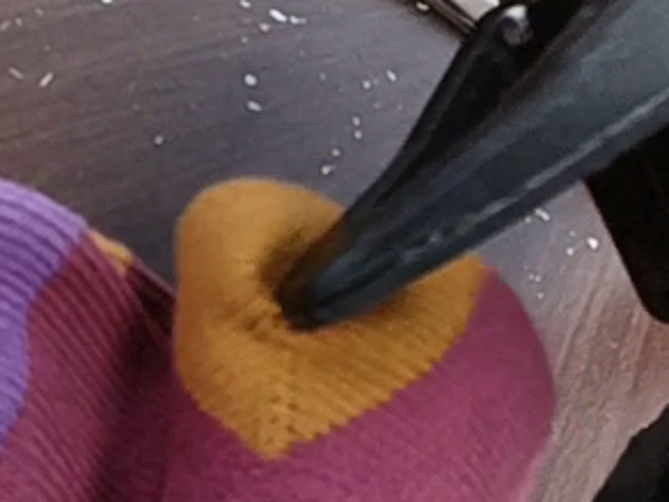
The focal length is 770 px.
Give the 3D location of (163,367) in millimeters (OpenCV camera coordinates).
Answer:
(-24, 17, 108)

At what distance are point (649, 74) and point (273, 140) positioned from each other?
4.39 inches

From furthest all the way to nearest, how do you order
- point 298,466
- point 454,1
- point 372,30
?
1. point 454,1
2. point 372,30
3. point 298,466

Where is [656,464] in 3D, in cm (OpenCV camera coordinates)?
(6.0, 3.8, 13.0)

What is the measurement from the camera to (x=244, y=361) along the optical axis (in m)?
0.09

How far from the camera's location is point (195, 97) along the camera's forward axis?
0.565 ft

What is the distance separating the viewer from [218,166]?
164 millimetres

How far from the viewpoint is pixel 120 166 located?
0.14 m

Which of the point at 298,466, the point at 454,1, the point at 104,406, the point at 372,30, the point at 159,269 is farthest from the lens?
the point at 454,1

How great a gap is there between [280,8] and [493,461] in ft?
0.56

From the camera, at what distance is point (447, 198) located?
0.08 m

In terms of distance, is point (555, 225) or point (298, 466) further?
point (555, 225)

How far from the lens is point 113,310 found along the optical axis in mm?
104

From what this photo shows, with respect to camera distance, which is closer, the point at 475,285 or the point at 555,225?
the point at 475,285

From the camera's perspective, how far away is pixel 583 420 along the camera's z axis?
0.666ft

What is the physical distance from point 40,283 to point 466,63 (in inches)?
2.92

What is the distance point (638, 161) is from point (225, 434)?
0.288 ft

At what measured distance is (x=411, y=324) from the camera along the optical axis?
0.309ft

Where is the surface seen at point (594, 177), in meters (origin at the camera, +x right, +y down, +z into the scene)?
(0.049, -0.015, 0.140)

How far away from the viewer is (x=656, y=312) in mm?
145

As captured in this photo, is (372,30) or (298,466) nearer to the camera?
(298,466)

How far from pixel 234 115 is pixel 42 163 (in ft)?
0.18

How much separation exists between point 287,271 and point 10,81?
0.08 meters
